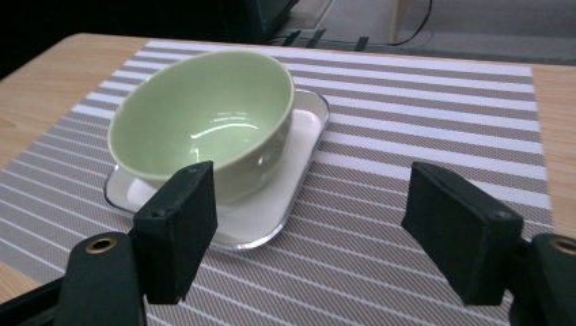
For the spot at (160, 25) versus the spot at (222, 230), closer to the camera is the spot at (222, 230).
The camera sees the spot at (540, 118) at a depth of 8.8 in.
The spot at (548, 48) lies at roughly 48.7 in from the camera.
